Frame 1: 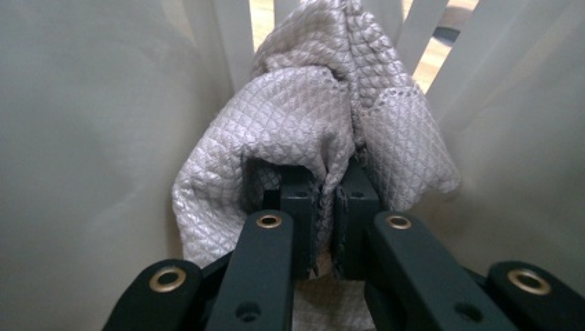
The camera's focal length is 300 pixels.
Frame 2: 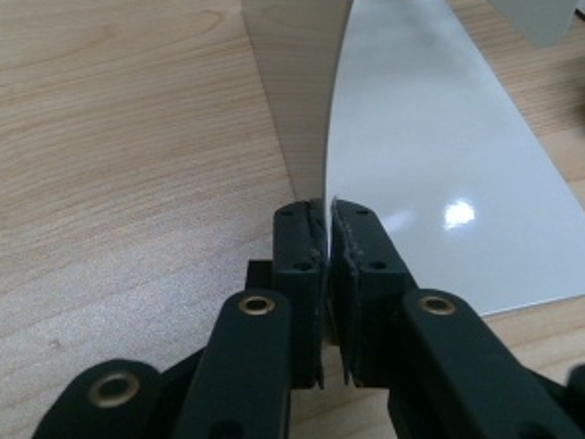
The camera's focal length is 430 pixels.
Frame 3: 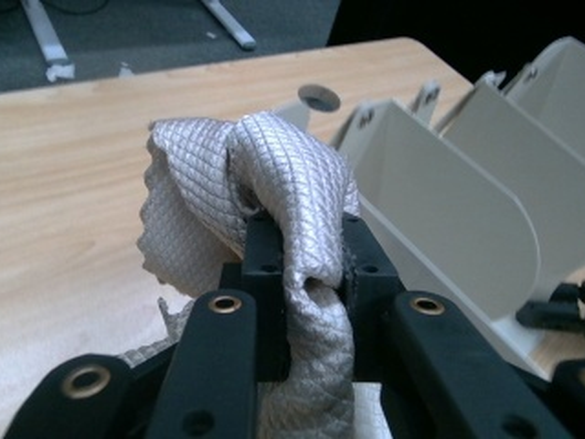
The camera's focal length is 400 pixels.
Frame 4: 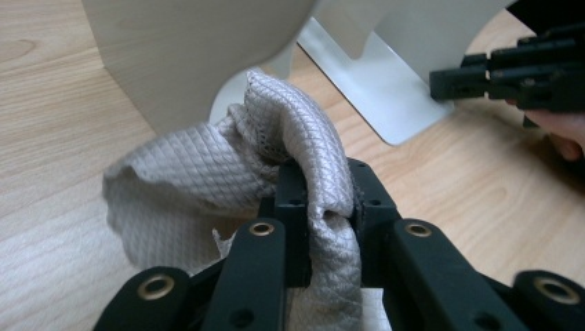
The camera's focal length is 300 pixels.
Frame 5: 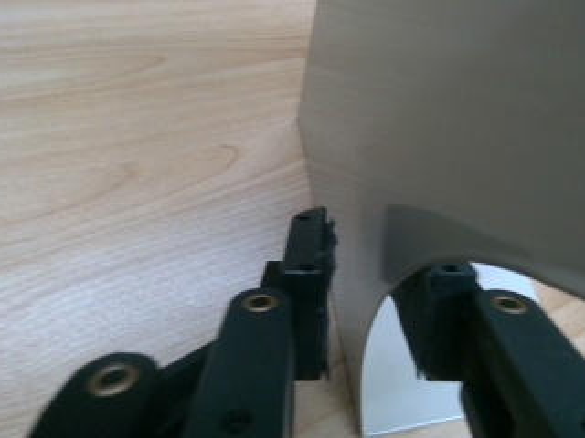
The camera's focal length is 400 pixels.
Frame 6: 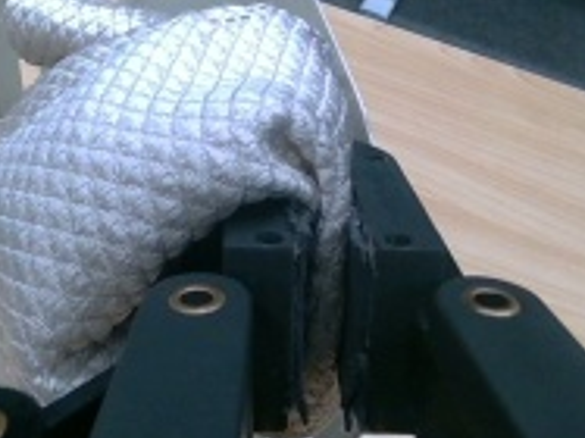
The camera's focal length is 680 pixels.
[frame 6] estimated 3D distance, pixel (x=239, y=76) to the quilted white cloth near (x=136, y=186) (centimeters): 2
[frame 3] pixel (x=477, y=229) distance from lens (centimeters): 18
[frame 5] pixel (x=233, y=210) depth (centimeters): 16
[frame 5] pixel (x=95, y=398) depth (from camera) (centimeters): 6
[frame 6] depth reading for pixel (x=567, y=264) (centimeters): 33
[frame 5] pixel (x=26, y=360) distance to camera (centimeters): 12
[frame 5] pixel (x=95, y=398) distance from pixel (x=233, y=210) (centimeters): 11
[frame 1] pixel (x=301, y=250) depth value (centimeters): 8
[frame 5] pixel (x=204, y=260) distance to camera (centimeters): 15
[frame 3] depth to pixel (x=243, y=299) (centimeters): 7
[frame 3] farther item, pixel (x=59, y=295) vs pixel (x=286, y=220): pixel (x=59, y=295)
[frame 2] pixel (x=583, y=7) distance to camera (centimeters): 19
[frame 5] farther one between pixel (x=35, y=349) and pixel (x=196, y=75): pixel (x=196, y=75)
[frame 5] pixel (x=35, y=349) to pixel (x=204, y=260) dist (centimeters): 6
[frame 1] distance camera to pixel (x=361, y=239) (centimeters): 8
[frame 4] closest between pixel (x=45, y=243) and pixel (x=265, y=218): pixel (x=265, y=218)
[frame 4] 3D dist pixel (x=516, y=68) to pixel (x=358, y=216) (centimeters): 24
